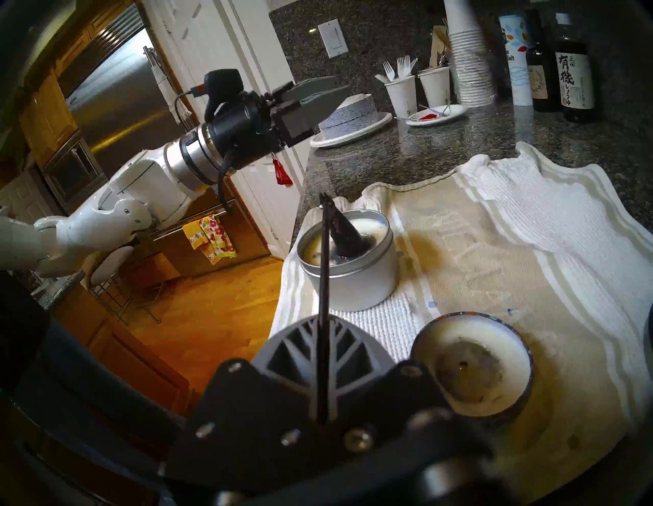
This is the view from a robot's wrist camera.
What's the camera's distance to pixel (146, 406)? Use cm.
about 73.9 centimeters
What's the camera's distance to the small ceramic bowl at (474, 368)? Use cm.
about 11.6 centimeters
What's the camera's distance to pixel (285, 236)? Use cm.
about 177.2 centimeters
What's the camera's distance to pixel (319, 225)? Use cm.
about 23.5 centimeters
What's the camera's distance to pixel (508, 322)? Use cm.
about 14.4 centimeters
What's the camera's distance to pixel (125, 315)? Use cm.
about 223.7 centimeters
